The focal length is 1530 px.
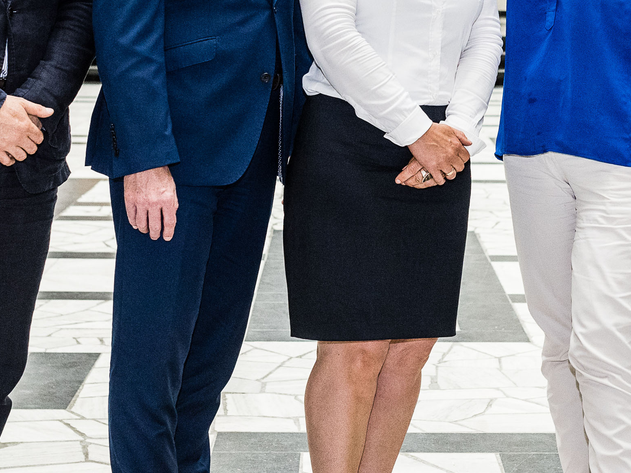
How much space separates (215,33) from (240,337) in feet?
2.15

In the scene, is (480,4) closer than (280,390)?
Yes

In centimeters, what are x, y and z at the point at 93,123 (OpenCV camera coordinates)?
(-42, -22, 293)

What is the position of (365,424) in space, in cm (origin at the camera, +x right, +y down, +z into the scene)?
(10, 37, 302)

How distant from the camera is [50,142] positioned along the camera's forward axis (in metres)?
2.82

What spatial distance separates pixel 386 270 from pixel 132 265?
0.47 metres

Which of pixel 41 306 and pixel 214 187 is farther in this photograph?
pixel 41 306

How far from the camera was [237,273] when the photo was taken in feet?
9.86

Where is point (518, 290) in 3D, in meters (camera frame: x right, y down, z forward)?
(0.79, 0.21, 5.95)

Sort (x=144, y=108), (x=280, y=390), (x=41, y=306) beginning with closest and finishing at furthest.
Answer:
(x=144, y=108)
(x=280, y=390)
(x=41, y=306)

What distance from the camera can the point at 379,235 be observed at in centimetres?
288

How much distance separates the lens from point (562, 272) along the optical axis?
2946 millimetres

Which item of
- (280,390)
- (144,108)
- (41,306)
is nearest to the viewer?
(144,108)

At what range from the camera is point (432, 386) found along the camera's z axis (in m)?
4.50

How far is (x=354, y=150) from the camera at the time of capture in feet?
9.34

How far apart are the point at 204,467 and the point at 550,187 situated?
2.89 feet

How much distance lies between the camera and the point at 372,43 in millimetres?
2837

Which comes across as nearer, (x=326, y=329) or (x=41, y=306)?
(x=326, y=329)

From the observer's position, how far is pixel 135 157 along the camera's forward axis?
8.95 ft

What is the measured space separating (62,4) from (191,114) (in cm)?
33

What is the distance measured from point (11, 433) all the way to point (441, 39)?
1765 millimetres

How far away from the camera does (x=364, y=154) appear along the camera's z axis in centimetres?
285

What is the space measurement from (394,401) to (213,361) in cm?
37
